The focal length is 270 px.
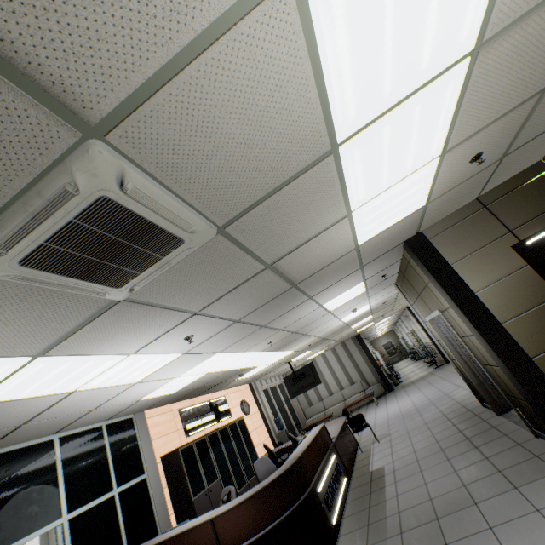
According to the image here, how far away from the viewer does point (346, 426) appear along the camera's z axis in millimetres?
8172

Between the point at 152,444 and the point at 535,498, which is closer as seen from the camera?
the point at 535,498

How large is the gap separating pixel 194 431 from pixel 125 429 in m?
2.15

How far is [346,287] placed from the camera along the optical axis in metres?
5.25

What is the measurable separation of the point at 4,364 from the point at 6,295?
108 cm

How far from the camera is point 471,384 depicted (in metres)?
6.06

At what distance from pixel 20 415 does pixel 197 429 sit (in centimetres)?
522

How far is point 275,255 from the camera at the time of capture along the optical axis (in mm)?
2811

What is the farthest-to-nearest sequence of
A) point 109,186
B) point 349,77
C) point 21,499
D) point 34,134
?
point 21,499 → point 349,77 → point 109,186 → point 34,134

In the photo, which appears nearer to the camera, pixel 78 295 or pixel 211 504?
pixel 78 295

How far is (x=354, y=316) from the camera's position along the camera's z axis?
905 centimetres

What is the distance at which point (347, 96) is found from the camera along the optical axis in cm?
155

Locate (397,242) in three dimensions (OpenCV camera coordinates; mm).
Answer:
(1962, -475, 4285)

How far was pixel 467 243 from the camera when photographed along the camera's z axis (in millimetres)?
4102

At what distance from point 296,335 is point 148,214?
20.1ft

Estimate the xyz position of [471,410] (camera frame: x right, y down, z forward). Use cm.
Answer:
(459, 317, 629)

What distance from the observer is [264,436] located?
1062 cm

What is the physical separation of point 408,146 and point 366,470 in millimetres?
6685

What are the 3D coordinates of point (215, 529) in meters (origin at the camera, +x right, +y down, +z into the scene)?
(-0.76, 3.41, 3.62)

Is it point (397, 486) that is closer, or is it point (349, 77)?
point (349, 77)

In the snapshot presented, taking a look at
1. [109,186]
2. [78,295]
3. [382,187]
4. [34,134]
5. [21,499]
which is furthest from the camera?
[21,499]

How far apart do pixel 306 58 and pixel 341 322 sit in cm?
834

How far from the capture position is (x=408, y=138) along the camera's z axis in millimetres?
2139
